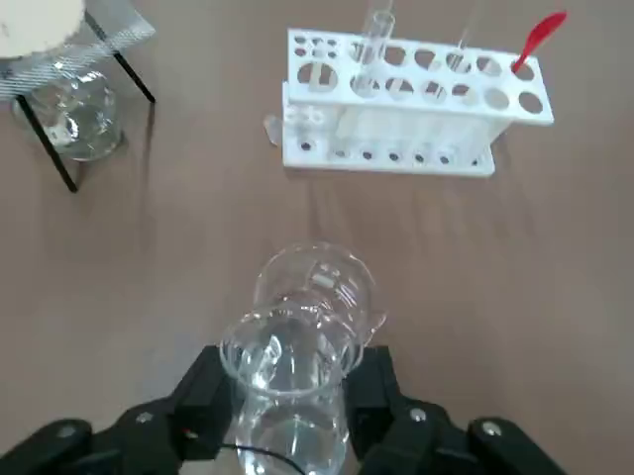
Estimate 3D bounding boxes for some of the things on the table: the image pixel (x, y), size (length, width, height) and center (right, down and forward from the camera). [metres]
1. white test tube rack: [434, 109], [0.220, 0.070, 0.099], [0.079, -0.113, 0.353] m

